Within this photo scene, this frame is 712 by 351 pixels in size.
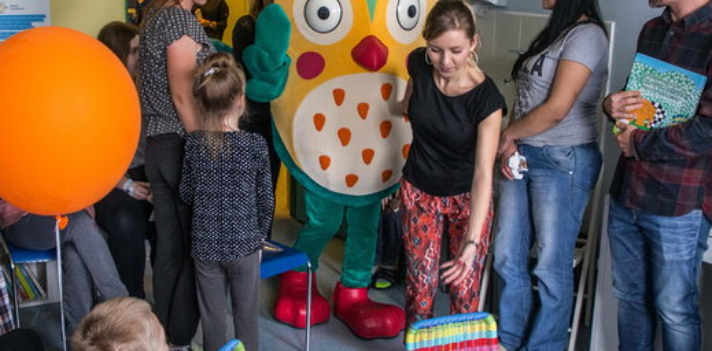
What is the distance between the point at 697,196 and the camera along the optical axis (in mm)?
2541

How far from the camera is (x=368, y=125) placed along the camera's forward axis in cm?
313

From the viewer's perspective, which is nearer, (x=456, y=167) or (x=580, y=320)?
(x=456, y=167)

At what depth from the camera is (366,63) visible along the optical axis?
3027mm

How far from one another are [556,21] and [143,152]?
1.49 metres

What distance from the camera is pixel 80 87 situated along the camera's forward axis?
6.37ft

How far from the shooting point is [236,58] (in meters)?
3.59

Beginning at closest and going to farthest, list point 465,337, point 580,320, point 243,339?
point 465,337, point 243,339, point 580,320

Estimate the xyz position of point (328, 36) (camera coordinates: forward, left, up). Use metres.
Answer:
(3.10, 0.10, 0.50)

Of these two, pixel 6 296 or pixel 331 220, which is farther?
pixel 331 220

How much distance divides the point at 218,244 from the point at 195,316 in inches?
17.8

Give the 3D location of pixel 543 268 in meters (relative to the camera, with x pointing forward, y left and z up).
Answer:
(2.98, -0.64, -0.32)

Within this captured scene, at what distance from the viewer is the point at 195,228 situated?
2680 mm

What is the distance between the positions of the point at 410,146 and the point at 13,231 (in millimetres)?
1414

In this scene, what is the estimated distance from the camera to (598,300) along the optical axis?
9.99ft

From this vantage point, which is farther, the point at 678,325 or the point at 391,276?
the point at 391,276

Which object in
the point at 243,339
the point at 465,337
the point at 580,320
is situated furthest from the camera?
the point at 580,320

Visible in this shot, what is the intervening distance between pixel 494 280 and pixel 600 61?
1.12 m

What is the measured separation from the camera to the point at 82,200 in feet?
6.88

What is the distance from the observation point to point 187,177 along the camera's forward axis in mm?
2675

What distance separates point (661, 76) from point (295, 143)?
1.30 meters

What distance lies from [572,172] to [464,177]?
0.39 meters

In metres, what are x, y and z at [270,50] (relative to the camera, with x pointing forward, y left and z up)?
(2.99, 0.30, 0.44)
